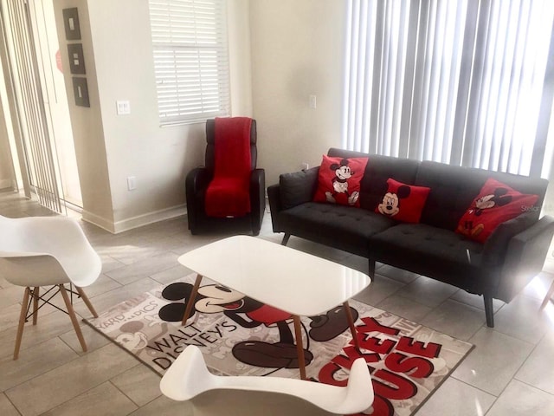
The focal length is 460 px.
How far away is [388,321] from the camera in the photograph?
2803mm

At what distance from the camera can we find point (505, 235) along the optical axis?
102 inches

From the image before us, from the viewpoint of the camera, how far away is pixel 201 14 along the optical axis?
4543mm

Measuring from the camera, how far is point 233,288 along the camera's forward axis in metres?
2.32

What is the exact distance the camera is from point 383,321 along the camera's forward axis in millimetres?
2812

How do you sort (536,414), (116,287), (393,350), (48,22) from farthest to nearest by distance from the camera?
(48,22), (116,287), (393,350), (536,414)

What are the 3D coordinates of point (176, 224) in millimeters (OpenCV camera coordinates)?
(-980, 164, 4500)

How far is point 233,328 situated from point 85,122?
2564mm

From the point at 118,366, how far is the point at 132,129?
241 cm

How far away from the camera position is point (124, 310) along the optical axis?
9.62ft

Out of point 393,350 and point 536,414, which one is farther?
point 393,350

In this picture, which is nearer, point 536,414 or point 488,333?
point 536,414

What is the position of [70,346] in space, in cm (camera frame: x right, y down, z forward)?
(-115, 77, 258)

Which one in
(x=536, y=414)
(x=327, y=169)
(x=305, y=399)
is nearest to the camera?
(x=305, y=399)

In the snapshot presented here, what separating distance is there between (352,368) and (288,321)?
1397mm

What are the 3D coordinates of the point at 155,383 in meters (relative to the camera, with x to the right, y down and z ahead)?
(-0.60, 0.86, 2.28)

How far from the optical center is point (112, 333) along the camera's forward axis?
8.82 feet

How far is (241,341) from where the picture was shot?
262 cm

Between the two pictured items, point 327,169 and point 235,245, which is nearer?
point 235,245

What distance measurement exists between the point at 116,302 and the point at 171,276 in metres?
0.47

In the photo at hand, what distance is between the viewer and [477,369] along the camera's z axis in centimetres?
237

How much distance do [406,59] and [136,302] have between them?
2.76 m

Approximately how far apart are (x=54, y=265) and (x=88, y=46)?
226 centimetres
